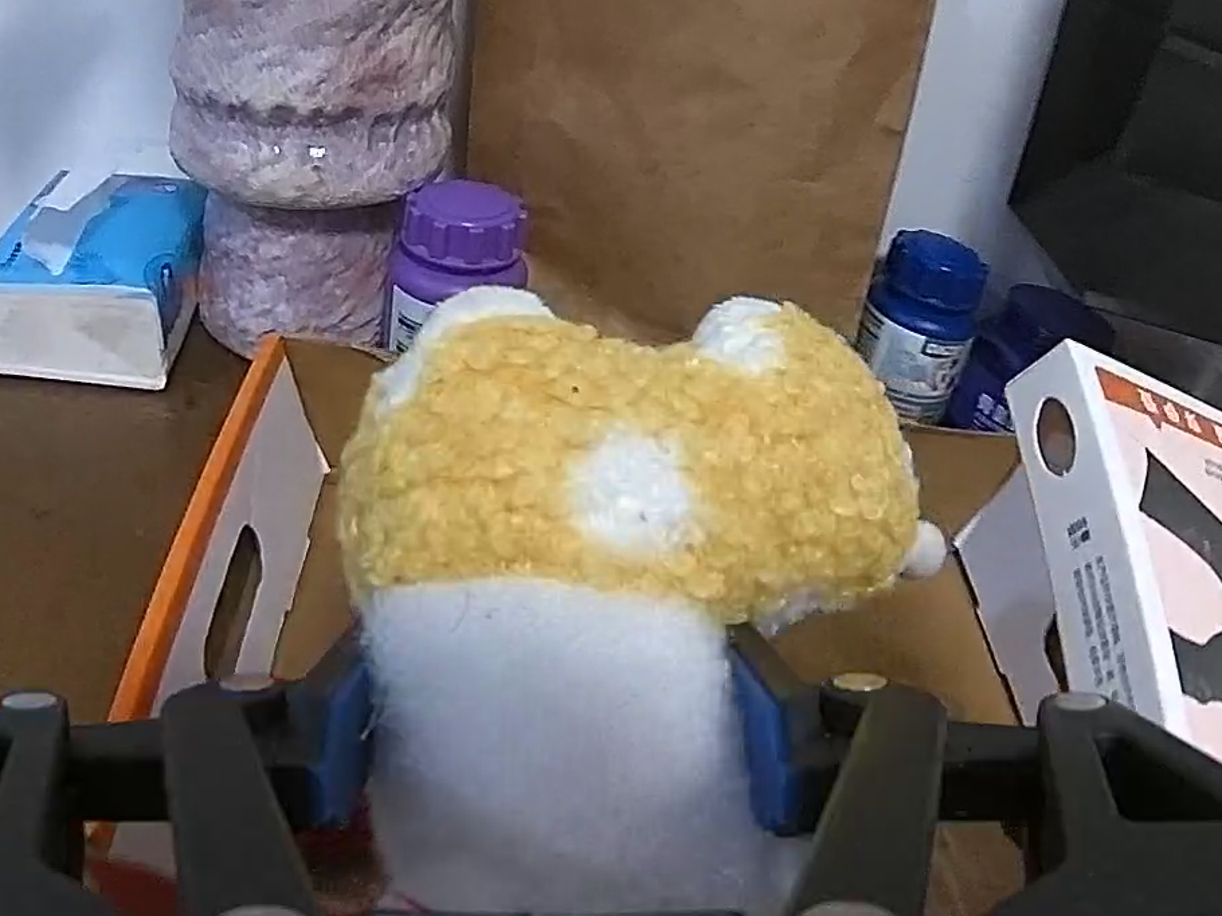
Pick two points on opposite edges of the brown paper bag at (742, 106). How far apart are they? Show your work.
Real span ~ 20.0 cm
Endpoints: (472, 65), (904, 131)
Span in the image = sqrt((904 - 472)**2 + (131 - 65)**2) = 437 px
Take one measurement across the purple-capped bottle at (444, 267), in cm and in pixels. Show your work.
Real span ~ 5.9 cm
Endpoints: (391, 267), (527, 267)
Span in the image = 527 - 391 = 136 px
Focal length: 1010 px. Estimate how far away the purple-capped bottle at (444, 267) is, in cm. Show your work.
Distance = focal length * real span / span in the image = 1010 * 5.9 / 136 = 43.8 cm
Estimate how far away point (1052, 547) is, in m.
0.174
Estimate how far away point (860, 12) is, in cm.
39.4
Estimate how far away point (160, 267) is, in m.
0.434
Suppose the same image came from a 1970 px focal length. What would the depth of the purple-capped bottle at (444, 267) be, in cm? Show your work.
Distance = focal length * real span / span in the image = 1970 * 5.9 / 136 = 85.5 cm
